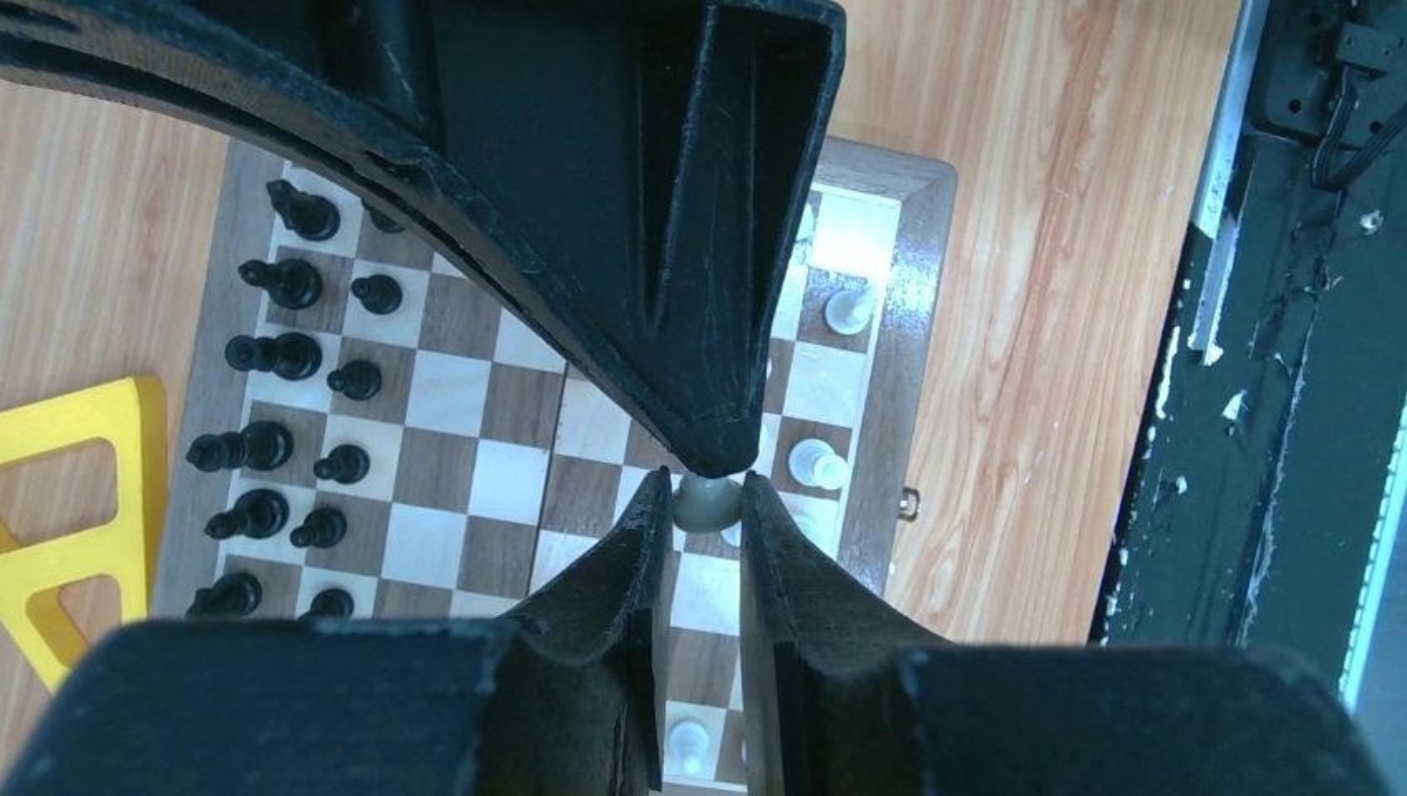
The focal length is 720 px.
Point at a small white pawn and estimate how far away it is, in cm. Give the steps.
Position in the image: (818, 465)
Opposite edges: (788, 457), (848, 470)
Size in the image = sqrt((848 - 788)^2 + (470 - 457)^2) = 61 px
Real size ≈ 2.5 cm
Distance from the camera = focal length * real size / size in the image = 720 * 2.5 / 61 = 29.5 cm
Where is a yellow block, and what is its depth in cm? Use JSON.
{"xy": [115, 413], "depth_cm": 28.3}
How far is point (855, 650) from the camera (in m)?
0.066
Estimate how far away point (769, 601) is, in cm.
8.5
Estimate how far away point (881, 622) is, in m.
0.077
